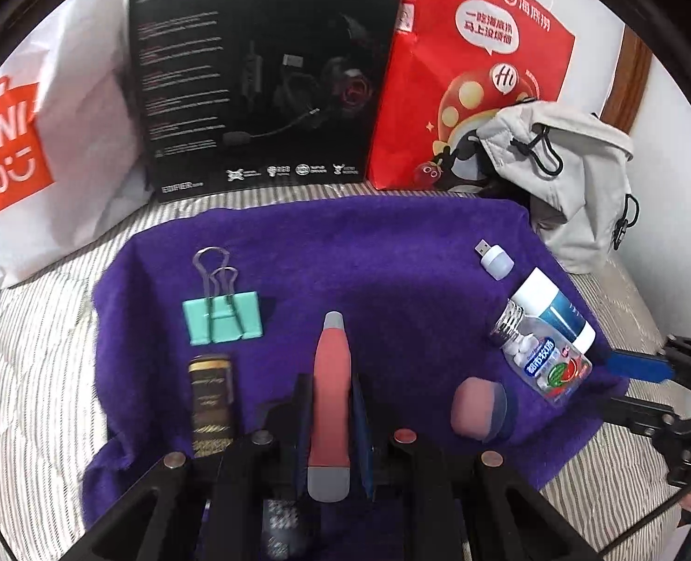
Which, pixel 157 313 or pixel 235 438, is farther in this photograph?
pixel 157 313

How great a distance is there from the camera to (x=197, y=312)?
0.455ft

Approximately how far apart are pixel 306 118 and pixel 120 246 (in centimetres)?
19.4

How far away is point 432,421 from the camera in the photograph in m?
0.137

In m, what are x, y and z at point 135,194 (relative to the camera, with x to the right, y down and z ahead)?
(-0.190, -0.085, 0.202)

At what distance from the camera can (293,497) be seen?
2.29 inches

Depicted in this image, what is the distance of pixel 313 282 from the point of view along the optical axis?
18.4cm

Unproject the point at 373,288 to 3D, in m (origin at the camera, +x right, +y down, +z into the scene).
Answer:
(0.018, 0.005, 0.189)

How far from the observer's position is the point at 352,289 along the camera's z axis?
0.186m

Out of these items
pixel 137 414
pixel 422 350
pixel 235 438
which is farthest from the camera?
pixel 422 350

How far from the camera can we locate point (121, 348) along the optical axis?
0.347ft

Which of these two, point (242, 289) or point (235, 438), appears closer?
point (235, 438)

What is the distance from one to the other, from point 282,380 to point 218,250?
0.093 meters

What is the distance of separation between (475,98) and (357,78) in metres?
0.108

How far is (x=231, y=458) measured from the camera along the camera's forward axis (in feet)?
0.201

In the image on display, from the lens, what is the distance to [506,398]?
5.14 inches

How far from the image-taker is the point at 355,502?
0.104 meters

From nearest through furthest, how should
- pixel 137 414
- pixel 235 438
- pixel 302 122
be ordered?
1. pixel 137 414
2. pixel 235 438
3. pixel 302 122

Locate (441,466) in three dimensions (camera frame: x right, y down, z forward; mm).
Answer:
(26, 48, 60)

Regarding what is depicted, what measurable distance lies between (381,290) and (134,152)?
0.781 ft

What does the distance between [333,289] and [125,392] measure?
13.6 cm

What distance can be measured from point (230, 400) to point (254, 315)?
4.8 centimetres

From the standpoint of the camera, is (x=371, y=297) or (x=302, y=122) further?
(x=302, y=122)
